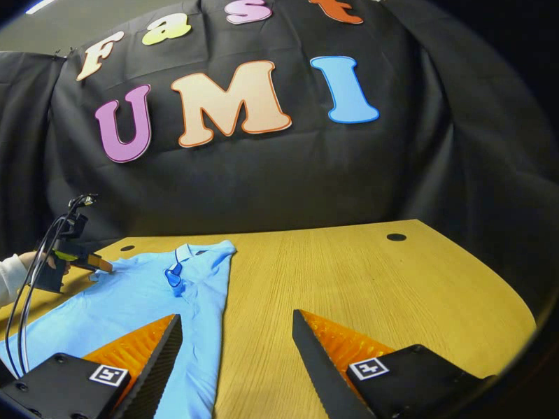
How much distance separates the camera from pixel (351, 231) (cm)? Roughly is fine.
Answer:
65 centimetres
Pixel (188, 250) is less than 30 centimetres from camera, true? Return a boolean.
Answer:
False
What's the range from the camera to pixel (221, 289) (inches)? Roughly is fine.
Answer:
15 inches
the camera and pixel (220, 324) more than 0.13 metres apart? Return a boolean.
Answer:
True
